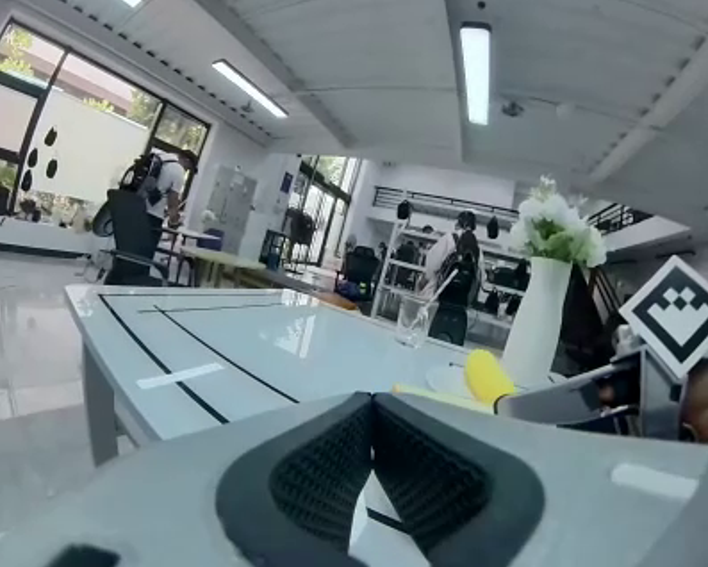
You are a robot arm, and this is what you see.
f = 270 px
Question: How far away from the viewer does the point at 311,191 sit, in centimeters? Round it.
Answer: 500 centimeters

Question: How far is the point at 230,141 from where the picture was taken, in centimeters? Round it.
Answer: 417 centimeters

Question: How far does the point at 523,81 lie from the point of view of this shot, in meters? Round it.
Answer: 1.84 meters

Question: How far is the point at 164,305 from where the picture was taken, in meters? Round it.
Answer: 0.41 meters

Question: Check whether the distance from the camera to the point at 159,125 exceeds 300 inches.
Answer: no

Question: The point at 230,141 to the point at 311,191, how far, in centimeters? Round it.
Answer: 173 centimeters

